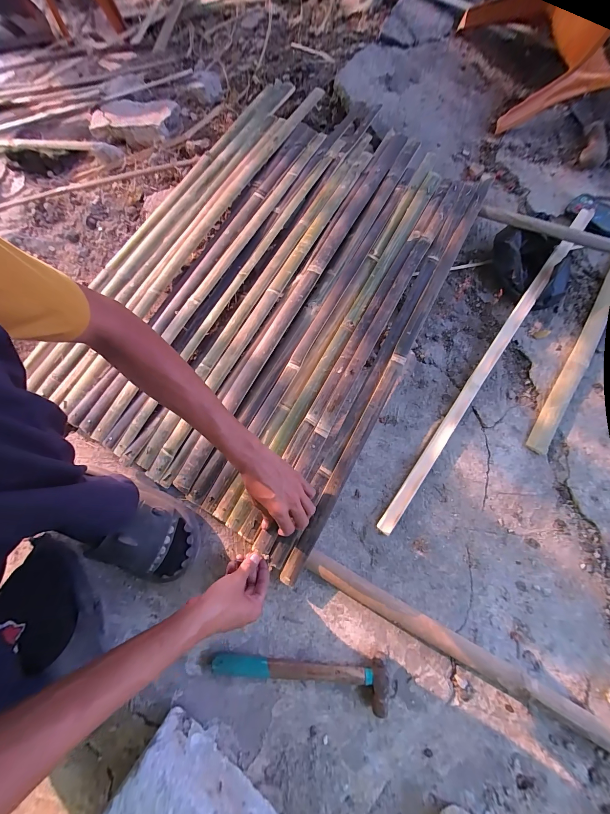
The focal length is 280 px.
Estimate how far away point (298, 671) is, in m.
0.440
